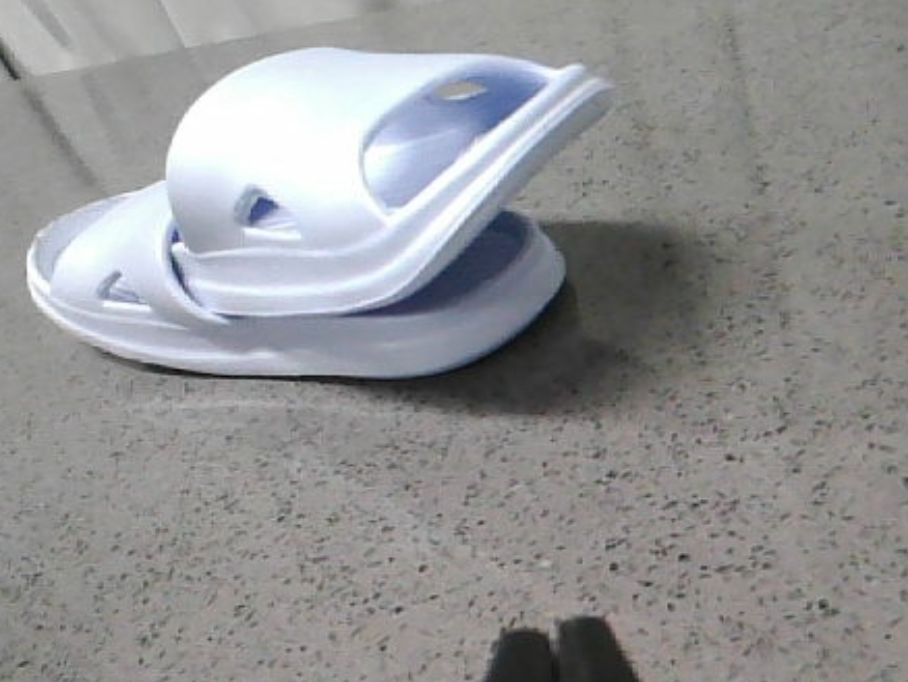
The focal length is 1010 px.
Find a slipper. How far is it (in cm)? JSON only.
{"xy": [326, 233], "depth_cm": 26.9}
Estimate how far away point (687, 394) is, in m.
0.287
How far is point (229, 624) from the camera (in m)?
0.276
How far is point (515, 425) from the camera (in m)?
0.302
